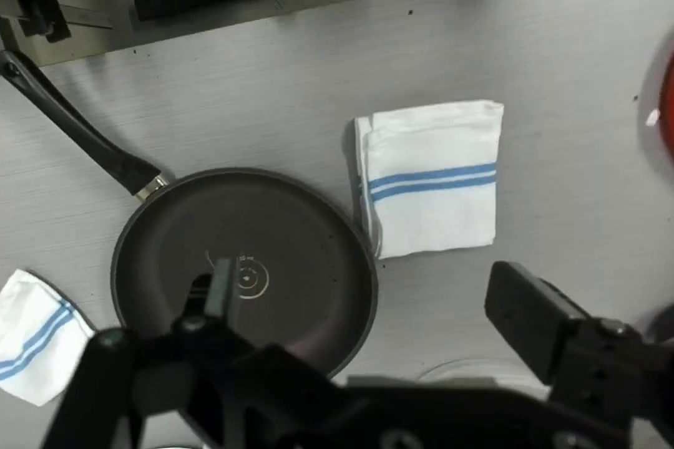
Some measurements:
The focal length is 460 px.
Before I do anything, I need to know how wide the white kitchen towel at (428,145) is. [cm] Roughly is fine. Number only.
15
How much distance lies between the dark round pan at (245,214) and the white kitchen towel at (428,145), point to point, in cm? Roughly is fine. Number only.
22
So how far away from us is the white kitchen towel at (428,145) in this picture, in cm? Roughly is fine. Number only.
49
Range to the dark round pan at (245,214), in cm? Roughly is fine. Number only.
55
